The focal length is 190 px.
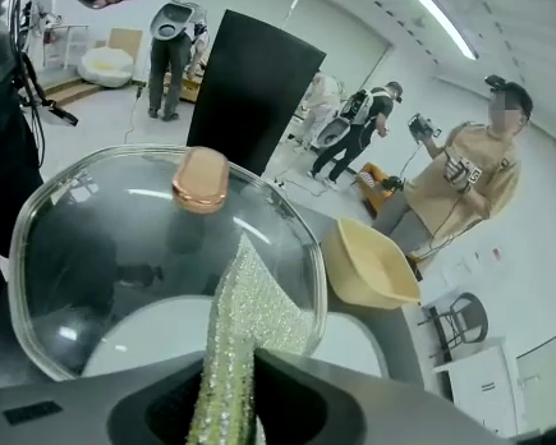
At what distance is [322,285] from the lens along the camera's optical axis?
0.20 meters

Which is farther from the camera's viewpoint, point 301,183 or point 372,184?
point 372,184

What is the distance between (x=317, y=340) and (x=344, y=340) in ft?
0.17

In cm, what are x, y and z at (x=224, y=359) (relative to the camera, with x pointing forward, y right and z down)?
(6.3, -2.0, 5.6)

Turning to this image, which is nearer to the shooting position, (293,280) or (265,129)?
(293,280)

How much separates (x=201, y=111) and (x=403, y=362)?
0.89 meters

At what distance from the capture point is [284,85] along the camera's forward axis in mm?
640

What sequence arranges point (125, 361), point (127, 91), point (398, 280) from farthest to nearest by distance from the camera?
point (127, 91)
point (398, 280)
point (125, 361)

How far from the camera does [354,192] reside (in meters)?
3.40

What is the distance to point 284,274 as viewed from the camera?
7.87 inches

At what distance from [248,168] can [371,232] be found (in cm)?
66.7

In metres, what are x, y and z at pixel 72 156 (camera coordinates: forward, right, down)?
(0.992, -1.578, -0.621)

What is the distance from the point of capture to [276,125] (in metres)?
0.74

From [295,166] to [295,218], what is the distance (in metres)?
2.57

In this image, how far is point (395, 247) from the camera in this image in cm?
30.8

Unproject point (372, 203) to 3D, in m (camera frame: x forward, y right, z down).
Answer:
(3.096, 1.538, -0.326)

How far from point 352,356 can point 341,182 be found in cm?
346.9

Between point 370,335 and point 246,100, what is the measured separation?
771 mm

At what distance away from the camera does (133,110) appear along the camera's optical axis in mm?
1864

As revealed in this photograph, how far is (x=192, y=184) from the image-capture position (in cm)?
11.2

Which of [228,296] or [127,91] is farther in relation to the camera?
[127,91]

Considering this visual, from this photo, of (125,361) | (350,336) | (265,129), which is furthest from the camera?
(265,129)

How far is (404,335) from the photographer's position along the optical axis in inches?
9.55
